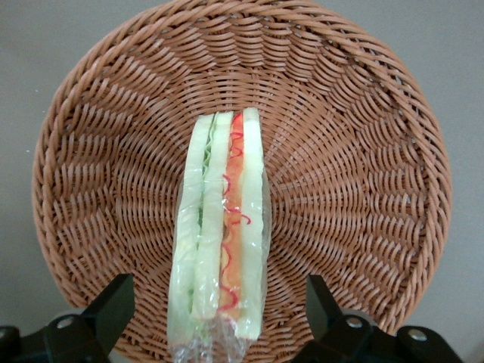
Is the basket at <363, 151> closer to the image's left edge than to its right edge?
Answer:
No
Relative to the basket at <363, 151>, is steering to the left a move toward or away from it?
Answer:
Away from
